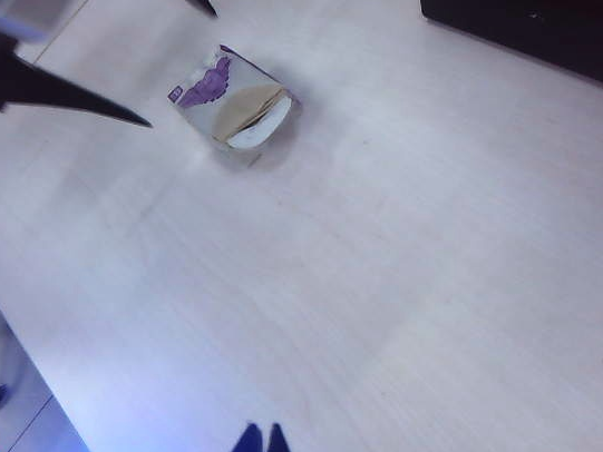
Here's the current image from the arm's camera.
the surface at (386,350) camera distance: 24.2 centimetres
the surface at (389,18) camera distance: 32.3 centimetres
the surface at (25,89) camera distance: 27.9 centimetres
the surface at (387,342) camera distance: 24.3 centimetres
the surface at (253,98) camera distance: 30.8 centimetres
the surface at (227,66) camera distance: 32.8 centimetres
